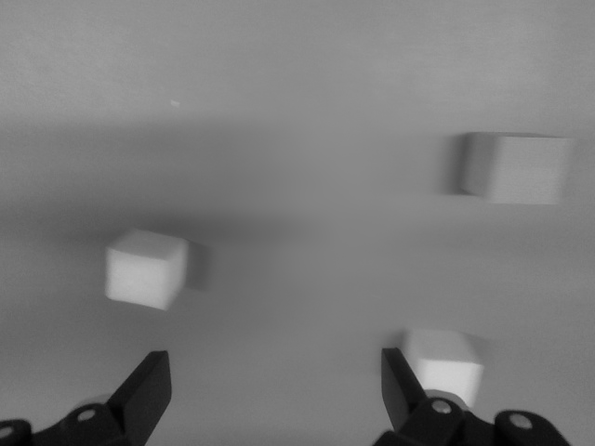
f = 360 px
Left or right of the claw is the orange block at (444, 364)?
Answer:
Right
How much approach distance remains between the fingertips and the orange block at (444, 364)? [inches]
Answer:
8.4 inches
